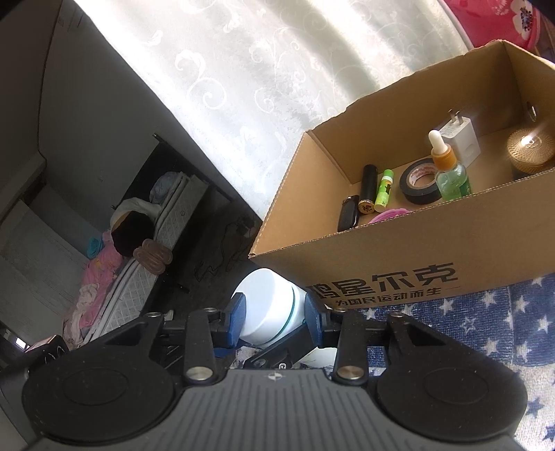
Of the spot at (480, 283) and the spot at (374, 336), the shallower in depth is the spot at (374, 336).
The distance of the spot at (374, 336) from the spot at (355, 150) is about 11.8 inches.
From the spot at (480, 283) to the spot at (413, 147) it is 8.5 inches.
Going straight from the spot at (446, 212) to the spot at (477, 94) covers 9.5 inches.
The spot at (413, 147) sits 11.7 inches from the camera.
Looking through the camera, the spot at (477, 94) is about 8.1 inches away.
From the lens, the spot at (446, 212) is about 4.5 inches away.
